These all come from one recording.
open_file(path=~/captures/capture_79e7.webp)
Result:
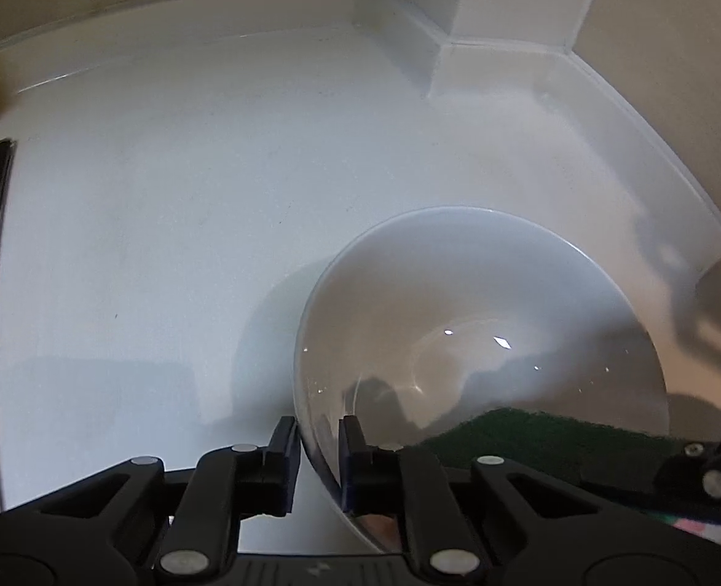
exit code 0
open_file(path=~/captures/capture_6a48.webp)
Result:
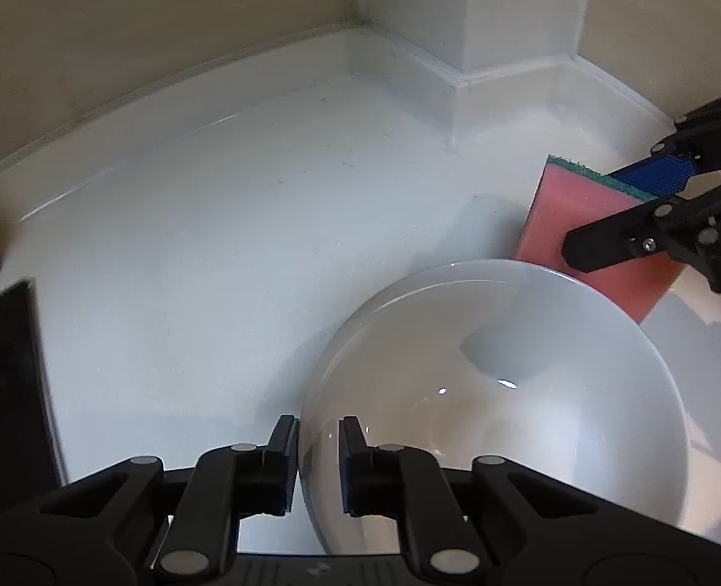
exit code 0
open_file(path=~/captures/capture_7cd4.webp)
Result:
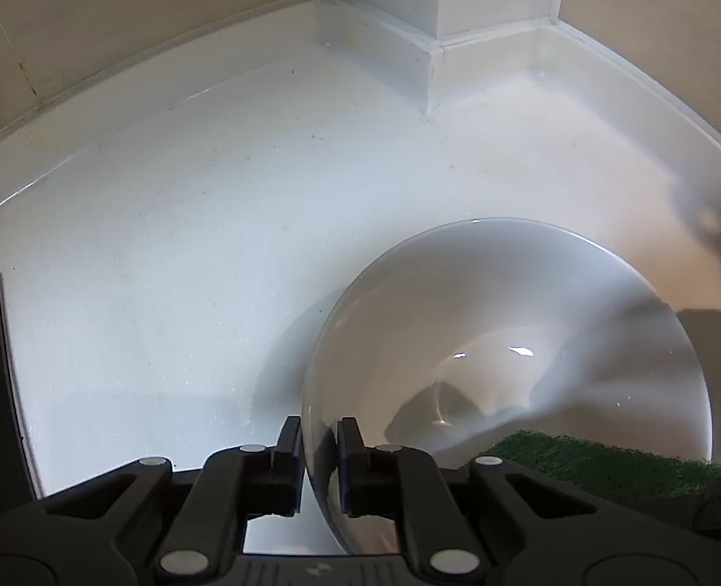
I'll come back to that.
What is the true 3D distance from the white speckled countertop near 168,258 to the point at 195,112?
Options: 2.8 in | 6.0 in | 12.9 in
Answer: 6.0 in
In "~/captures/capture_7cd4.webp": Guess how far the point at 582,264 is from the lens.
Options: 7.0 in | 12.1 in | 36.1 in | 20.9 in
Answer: 7.0 in
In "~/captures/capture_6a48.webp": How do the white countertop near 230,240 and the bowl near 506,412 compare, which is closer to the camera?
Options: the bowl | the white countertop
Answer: the bowl
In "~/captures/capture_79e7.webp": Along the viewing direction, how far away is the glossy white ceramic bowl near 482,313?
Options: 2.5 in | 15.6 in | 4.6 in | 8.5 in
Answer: 8.5 in
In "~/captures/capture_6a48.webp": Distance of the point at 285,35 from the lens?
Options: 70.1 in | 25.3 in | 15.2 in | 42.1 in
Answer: 15.2 in
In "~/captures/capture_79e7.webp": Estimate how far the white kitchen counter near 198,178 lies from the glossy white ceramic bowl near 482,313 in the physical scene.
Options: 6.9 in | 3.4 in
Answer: 6.9 in
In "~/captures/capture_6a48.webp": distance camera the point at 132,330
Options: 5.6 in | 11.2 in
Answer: 11.2 in
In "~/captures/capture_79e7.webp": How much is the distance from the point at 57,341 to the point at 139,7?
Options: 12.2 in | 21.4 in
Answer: 12.2 in
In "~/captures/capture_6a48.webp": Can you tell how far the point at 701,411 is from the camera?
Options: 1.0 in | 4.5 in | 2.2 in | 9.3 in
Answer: 9.3 in
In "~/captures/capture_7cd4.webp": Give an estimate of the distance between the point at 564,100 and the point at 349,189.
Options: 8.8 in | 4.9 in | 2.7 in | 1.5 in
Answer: 8.8 in
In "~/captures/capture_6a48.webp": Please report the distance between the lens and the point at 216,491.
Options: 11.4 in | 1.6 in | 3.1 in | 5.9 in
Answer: 3.1 in
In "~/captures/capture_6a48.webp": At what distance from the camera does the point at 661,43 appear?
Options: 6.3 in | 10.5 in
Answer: 10.5 in
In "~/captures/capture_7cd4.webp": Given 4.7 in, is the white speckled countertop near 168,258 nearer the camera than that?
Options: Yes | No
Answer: No
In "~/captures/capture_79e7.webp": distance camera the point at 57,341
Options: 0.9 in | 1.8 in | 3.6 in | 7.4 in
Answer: 7.4 in
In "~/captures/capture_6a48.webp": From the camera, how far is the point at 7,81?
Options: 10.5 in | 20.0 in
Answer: 10.5 in
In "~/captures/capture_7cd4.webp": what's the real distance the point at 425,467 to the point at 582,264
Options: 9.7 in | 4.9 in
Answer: 4.9 in
